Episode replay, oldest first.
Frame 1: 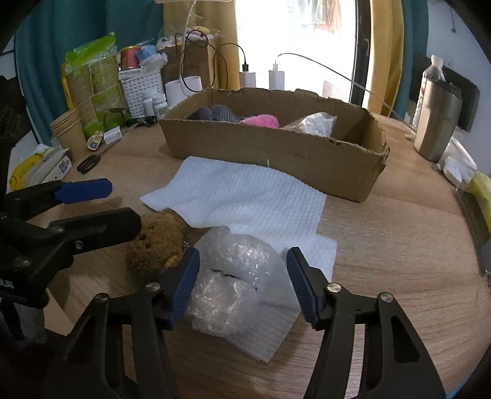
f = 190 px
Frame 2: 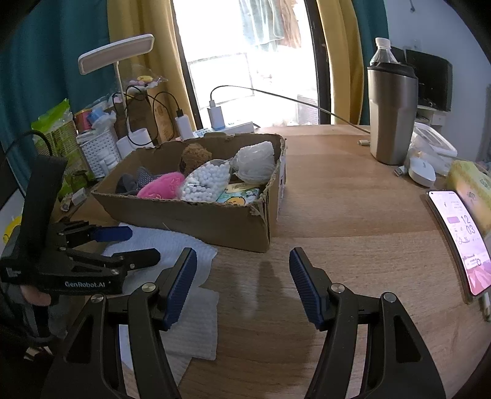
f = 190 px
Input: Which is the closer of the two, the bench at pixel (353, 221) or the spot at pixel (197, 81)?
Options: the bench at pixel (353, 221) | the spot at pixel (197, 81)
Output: the bench at pixel (353, 221)
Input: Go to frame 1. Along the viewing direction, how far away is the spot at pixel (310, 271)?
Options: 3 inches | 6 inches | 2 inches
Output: 3 inches
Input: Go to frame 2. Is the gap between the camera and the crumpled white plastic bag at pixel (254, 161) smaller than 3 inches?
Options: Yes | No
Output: No
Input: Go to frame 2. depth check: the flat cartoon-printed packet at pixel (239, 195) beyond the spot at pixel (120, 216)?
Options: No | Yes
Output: No
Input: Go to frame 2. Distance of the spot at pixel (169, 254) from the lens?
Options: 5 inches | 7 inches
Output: 7 inches
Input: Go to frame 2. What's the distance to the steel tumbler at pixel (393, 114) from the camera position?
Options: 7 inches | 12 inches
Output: 7 inches
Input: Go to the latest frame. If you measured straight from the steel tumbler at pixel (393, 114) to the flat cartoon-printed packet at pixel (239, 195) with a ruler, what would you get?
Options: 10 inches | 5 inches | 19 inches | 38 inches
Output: 10 inches
